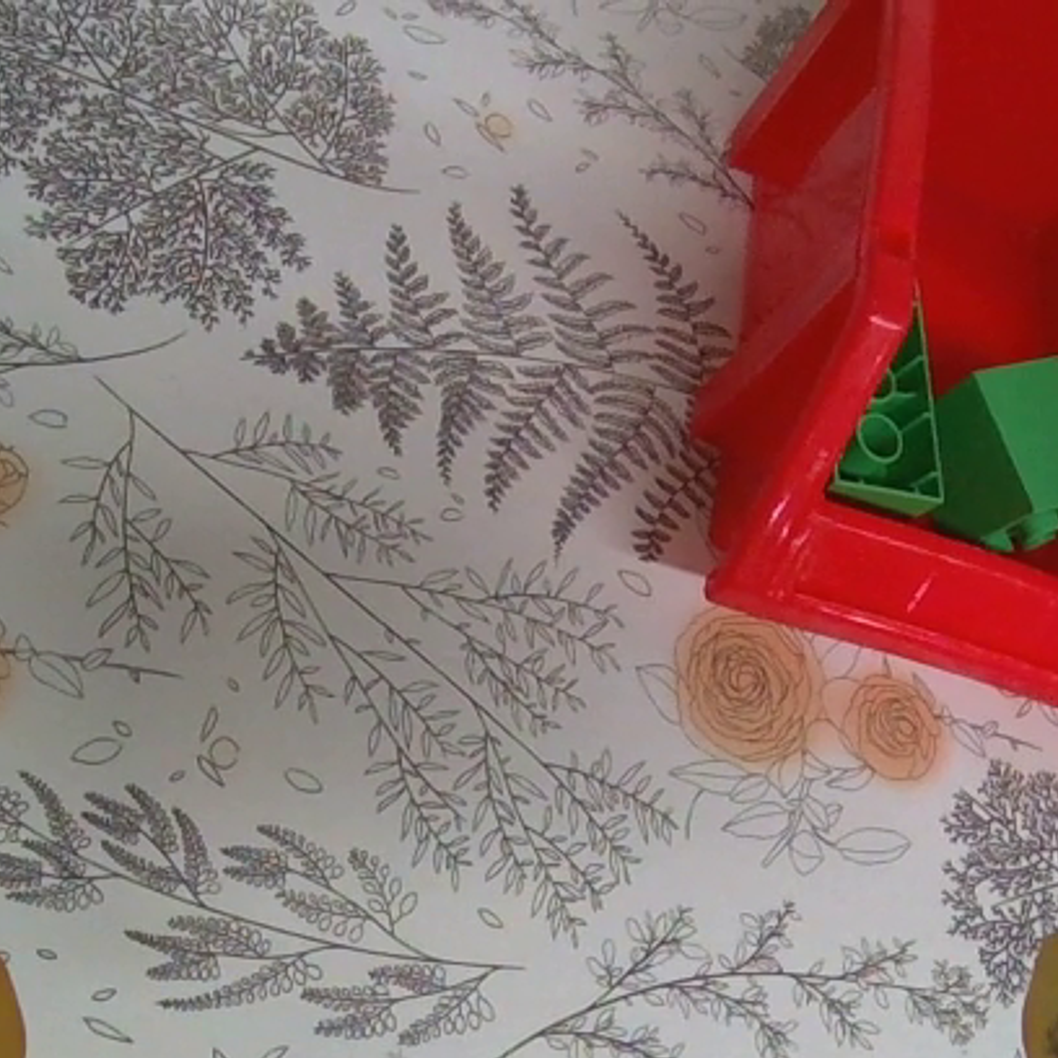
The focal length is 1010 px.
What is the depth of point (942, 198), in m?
0.30
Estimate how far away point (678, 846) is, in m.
0.23
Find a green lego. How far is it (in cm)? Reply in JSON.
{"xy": [1030, 473], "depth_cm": 24.4}
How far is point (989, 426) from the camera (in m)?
0.25
